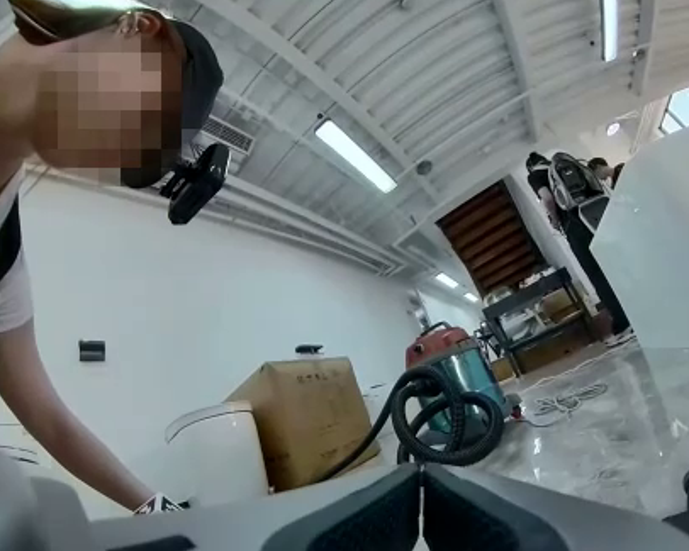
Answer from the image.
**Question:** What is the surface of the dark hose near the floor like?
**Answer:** The hose has a ribbed, corrugated surface.

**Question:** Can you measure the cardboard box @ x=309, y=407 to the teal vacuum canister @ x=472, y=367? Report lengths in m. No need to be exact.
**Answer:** It's about 0.8 m.

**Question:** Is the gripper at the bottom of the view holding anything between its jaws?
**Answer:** No, nothing can be seen held between its dark jaws.

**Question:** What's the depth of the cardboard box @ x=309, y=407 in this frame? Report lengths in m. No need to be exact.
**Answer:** The cardboard box @ x=309, y=407 sits about 1.2 m away.

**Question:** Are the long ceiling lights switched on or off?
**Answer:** The ceiling lights are switched on and glowing white.

